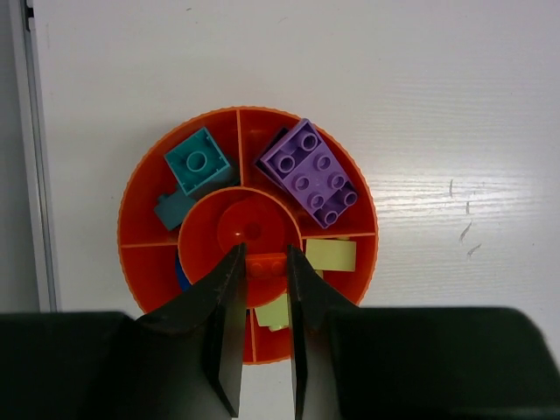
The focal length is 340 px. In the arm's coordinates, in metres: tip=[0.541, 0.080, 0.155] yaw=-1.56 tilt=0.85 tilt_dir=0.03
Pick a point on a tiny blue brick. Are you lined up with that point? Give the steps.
Tiny blue brick: pixel (201, 168)
Going straight down, the gripper lands at: (267, 253)
Gap right in the image ≈ -0.043 m
Gap up in the image ≈ 0.042 m
Image right, in the arm's axes = (cos(yaw), sin(yaw)) = (cos(-1.56), sin(-1.56)) = (0.011, -1.000)
Image up, in the arm's axes = (-sin(yaw), cos(yaw)) = (1.000, 0.011)
Move = gap right × image right + gap up × image up = -0.043 × (0.011, -1.000) + 0.042 × (1.000, 0.011) = (0.042, 0.043) m
Target = tip + move = (0.541, 0.080) + (0.042, 0.043) = (0.583, 0.123) m
Distance to move = √(0.042² + 0.043²) = 0.060 m
Lined up (within 0.02 m)? 0.060 ≥ 0.02, so no
